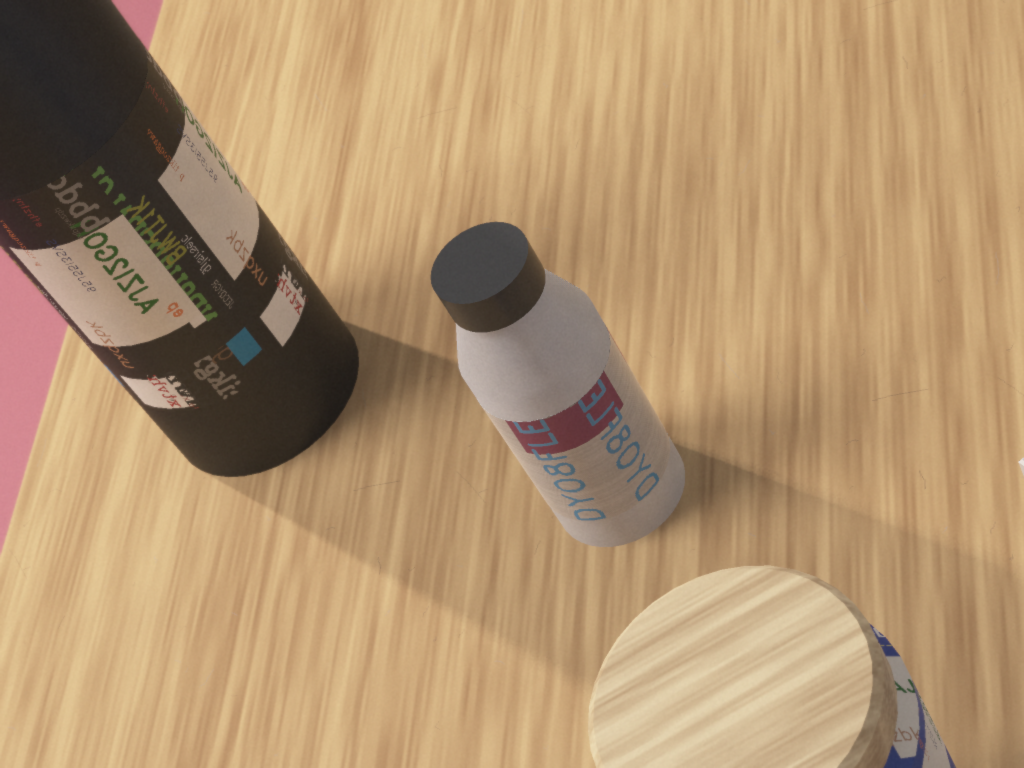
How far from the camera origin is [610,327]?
69.6 centimetres

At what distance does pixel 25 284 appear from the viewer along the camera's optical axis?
224.1 centimetres

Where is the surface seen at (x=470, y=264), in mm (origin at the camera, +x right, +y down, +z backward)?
(-12, -34, -571)

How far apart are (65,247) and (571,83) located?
23.4cm

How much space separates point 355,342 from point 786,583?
32.5 centimetres

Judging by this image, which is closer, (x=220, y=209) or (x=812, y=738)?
(x=812, y=738)

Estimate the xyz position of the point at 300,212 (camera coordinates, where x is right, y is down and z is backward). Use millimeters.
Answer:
(-84, -68, -801)

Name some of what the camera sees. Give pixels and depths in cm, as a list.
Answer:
- bottle (557, 388): 58.0 cm

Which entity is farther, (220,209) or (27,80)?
(220,209)

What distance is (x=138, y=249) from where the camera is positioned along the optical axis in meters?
0.639

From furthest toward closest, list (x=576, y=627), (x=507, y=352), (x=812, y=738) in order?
1. (x=576, y=627)
2. (x=507, y=352)
3. (x=812, y=738)

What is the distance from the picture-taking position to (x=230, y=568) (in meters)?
0.697

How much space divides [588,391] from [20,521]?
10.61 inches

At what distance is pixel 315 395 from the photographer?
27.95 inches

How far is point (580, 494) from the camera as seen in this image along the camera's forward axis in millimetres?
616

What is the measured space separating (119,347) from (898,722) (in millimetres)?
331

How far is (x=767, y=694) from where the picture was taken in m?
0.430

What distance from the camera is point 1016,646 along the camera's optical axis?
0.560 m
